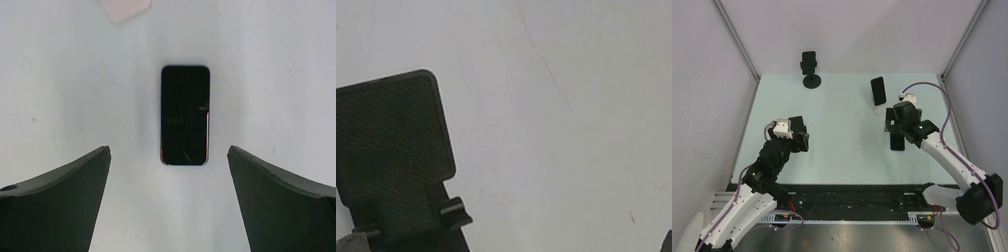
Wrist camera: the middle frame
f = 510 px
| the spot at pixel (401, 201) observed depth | 301 mm |
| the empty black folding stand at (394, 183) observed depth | 297 mm |
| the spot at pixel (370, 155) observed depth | 290 mm |
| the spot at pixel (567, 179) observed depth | 407 mm |
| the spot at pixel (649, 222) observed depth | 390 mm |
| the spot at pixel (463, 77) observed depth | 458 mm |
